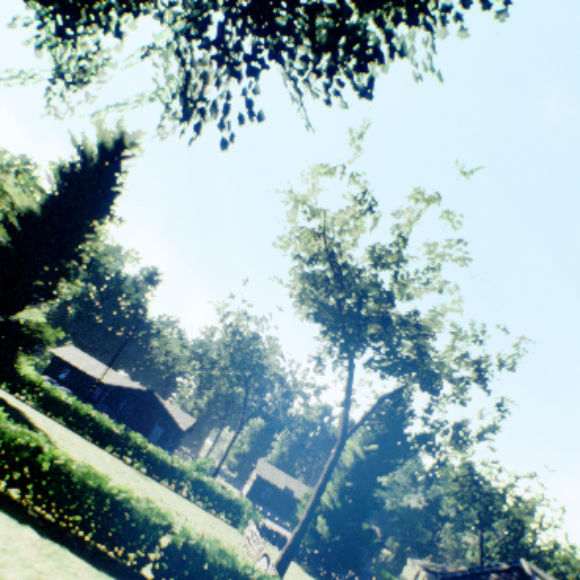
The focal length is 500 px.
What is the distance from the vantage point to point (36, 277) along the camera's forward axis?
106ft

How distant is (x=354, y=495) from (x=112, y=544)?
2734 cm

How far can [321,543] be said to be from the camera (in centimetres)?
3576

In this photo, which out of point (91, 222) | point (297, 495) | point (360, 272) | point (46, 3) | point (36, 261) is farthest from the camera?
point (297, 495)

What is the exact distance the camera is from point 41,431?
28.2m

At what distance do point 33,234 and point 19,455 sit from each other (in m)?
22.5

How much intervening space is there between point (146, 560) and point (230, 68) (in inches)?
497

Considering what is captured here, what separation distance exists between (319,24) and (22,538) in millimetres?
13118

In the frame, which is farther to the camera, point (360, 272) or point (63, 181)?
point (63, 181)

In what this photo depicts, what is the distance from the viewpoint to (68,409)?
37.7 meters

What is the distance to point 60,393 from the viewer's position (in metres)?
38.9

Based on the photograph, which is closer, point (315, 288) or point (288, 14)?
point (288, 14)

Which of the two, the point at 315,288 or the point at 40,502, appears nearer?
the point at 40,502

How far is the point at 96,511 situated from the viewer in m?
13.4

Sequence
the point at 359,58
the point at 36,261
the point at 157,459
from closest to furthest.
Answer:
the point at 359,58 → the point at 36,261 → the point at 157,459

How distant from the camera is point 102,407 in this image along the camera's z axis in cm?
6398

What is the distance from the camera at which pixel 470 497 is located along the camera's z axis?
59.3 meters

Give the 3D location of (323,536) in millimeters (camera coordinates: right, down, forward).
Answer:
(2458, 18667, 35574)

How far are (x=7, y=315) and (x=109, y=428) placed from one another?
11.1 metres

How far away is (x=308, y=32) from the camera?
35.0ft

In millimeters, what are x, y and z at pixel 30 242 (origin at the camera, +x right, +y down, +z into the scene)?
(-16503, -2763, 32248)

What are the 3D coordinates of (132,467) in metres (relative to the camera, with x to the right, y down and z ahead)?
(-11.85, 13.44, 35.85)

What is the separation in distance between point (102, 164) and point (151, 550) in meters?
27.3
